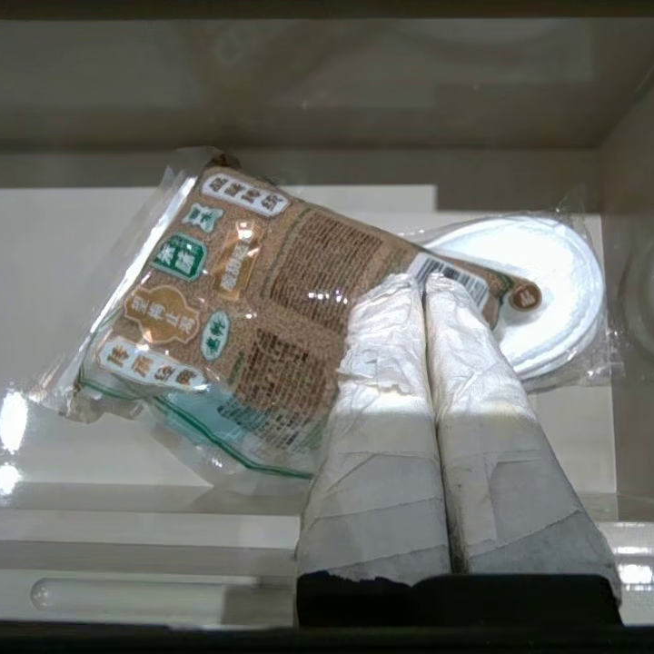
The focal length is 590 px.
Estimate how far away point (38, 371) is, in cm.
42.7
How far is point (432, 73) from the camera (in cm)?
34.7
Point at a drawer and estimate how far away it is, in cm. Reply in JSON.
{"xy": [433, 119], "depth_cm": 40.5}
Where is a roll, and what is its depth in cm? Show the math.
Location: (526, 246)
Opposite edges: (488, 219), (582, 351)
Size in pixels = √((582 − 488)² + (351 − 219)²) = 162 px
Real size ≈ 10.9 cm
Depth = focal length × real size / size in pixels = 590 × 10.9 / 162 = 39.7 cm
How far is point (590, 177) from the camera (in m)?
0.441
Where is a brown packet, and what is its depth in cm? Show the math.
Location: (211, 346)
Opposite edges: (253, 468), (351, 220)
Size in pixels = √((351 − 253)² + (468 − 220)²) = 267 px
Real size ≈ 16.3 cm
Depth = focal length × real size / size in pixels = 590 × 16.3 / 267 = 36.0 cm
